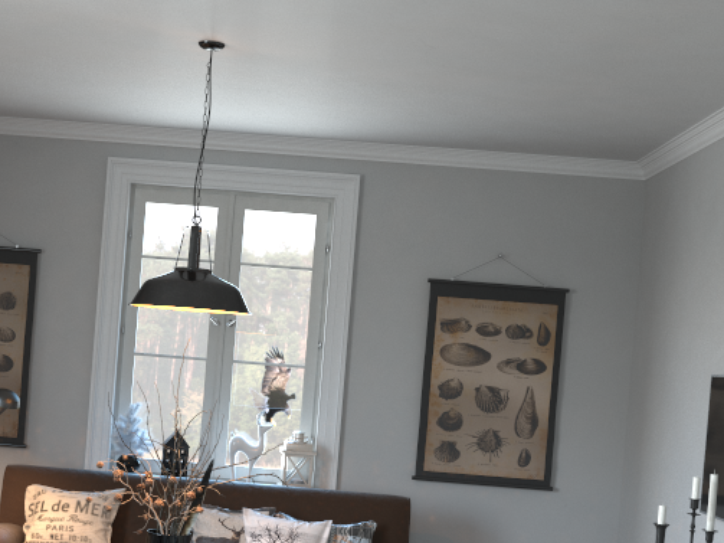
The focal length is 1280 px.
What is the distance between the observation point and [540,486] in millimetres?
7186

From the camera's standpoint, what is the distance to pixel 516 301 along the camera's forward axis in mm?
7244

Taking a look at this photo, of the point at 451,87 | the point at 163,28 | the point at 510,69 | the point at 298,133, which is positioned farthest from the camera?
the point at 298,133

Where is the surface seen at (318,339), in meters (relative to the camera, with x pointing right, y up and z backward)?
(-0.25, -0.39, -7.29)

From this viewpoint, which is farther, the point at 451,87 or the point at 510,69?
the point at 451,87

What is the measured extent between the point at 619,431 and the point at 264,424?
2.00 metres

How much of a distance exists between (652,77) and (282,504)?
9.26 feet

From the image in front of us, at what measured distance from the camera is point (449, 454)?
7191 mm

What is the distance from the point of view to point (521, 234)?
732 cm

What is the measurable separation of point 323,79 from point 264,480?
2.54m

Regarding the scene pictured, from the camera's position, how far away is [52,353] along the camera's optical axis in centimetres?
717

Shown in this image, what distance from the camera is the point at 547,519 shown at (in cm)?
721

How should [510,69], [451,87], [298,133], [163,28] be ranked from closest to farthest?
[163,28]
[510,69]
[451,87]
[298,133]

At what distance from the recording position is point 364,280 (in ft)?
23.9

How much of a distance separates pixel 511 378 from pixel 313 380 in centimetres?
112

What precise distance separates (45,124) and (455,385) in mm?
2747

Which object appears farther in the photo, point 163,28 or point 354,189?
point 354,189

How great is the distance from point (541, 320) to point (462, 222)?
0.71 metres

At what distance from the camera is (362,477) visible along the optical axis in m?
7.19

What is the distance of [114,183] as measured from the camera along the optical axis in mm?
7238

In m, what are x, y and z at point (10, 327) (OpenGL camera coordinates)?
(-2.00, -0.32, -7.14)

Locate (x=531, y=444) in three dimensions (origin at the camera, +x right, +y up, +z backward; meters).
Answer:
(0.95, -0.97, -7.20)

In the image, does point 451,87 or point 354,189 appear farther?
point 354,189
